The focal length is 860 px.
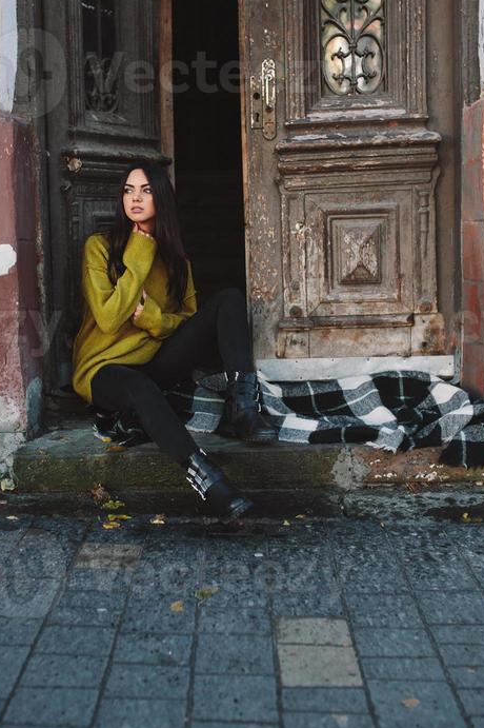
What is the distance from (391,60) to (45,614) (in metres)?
2.99

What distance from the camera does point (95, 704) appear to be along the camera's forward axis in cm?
214

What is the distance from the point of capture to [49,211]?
410cm

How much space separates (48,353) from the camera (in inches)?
161

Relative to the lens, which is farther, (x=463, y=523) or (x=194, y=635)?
(x=463, y=523)

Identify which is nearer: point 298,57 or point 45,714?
point 45,714

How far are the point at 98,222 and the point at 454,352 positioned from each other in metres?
1.88

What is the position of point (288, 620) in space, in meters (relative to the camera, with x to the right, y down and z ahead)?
(0.14, 0.76, 2.58)

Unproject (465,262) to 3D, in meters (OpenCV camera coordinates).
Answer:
(1.05, -0.47, 4.03)

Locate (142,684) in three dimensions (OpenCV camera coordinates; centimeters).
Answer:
(-26, 83, 224)

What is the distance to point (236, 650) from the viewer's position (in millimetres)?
2403

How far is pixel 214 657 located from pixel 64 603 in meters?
0.58

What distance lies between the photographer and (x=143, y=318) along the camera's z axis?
12.5ft

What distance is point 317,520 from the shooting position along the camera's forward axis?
3392 mm

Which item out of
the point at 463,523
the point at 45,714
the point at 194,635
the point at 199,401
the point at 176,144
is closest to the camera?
the point at 45,714

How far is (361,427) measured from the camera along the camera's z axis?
148 inches

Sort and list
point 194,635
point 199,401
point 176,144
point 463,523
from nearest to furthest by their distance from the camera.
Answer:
1. point 194,635
2. point 463,523
3. point 199,401
4. point 176,144

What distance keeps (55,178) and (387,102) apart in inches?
64.9

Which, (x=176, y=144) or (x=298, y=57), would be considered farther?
(x=176, y=144)

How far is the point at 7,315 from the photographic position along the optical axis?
147 inches

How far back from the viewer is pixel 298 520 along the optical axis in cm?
340

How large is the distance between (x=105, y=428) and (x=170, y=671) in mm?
1701

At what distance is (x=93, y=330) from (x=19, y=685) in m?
1.92
